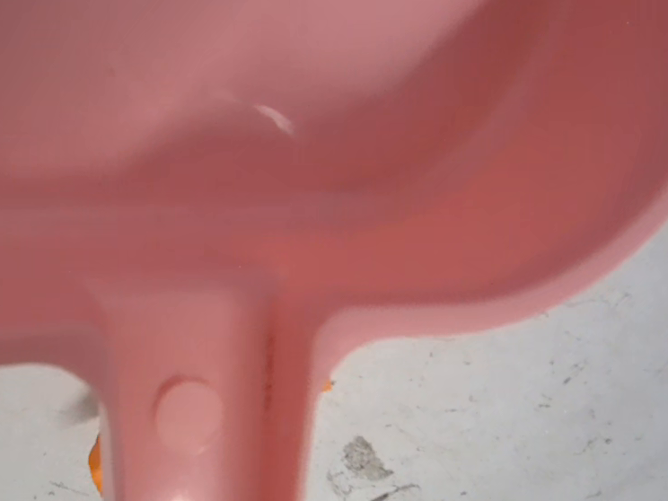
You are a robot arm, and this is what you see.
What's the additional depth of pixel (470, 414) compared with the pink dustpan at (30, 69)? No need to be exact. Tell me briefly.
Answer:
The depth of pixel (470, 414) exceeds that of the pink dustpan at (30, 69) by 3 in.
